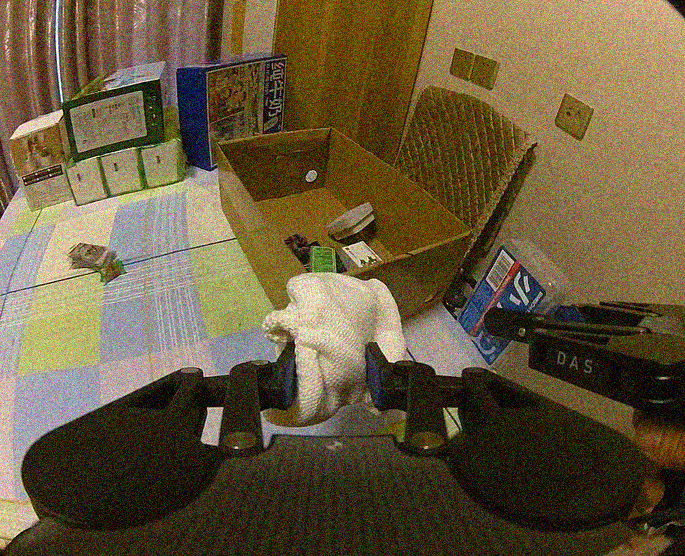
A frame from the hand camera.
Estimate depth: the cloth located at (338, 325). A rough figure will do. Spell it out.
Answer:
One hundred thirty-seven millimetres.
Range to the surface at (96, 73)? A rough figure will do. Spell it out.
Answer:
Nine hundred fifty-four millimetres.
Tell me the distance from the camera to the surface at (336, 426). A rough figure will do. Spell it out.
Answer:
Three hundred four millimetres.
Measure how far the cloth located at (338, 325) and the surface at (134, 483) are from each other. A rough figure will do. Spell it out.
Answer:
One hundred six millimetres.
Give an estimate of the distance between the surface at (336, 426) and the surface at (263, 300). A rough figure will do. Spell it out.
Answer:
One hundred ninety millimetres.
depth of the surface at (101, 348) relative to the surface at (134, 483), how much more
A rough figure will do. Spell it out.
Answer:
Two hundred seventy-six millimetres.
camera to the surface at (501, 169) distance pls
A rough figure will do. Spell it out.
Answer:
Six hundred ninety-nine millimetres.
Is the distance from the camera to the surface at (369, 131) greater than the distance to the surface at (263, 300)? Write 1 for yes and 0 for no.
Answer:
1
